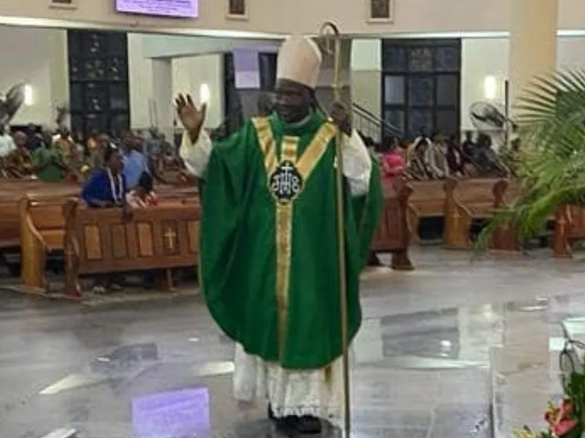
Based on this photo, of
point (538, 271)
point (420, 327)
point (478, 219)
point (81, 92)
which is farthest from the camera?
point (81, 92)

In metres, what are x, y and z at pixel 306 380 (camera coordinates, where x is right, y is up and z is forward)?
(0.06, -0.70, 4.97)

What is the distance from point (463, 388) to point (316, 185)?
1749mm

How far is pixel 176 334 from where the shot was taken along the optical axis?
8172mm

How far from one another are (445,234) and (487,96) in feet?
26.2

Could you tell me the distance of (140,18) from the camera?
17.9m

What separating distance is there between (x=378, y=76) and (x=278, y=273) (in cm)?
1748

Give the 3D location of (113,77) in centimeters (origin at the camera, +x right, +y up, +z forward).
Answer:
(-337, 266, 2148)

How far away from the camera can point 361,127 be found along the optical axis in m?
22.0

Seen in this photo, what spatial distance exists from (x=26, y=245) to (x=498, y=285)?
4477mm

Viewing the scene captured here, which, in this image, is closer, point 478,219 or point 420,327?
point 420,327

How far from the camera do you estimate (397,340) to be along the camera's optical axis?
7758mm

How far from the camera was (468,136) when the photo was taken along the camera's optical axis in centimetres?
2178

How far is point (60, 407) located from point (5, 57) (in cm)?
1607

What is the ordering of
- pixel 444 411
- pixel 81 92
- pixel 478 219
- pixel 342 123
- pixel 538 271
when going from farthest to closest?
pixel 81 92, pixel 478 219, pixel 538 271, pixel 444 411, pixel 342 123

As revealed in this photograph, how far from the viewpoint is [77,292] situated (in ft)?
33.1

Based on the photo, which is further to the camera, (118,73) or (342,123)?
(118,73)

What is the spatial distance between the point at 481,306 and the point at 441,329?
4.22 feet

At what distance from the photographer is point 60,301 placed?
32.4ft

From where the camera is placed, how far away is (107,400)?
597 cm

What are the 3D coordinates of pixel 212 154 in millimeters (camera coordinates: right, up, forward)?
(-353, 284, 5023)

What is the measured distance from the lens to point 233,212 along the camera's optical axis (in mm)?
5058

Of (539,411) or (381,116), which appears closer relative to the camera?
(539,411)
